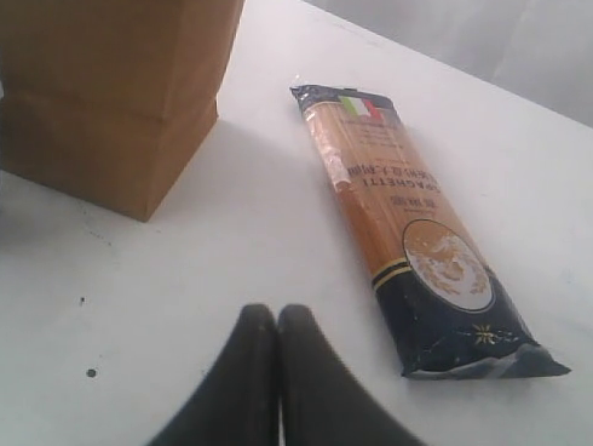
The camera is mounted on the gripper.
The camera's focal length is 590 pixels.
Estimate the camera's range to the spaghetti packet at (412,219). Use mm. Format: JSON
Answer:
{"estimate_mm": 391}
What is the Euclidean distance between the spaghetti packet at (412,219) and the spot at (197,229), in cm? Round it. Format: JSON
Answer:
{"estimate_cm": 14}
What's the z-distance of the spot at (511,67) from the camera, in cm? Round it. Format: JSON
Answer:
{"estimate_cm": 75}
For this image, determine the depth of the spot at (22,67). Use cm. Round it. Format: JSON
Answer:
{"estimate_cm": 29}
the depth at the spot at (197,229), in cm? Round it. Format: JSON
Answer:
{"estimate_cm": 37}
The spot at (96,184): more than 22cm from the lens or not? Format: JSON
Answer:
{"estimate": true}
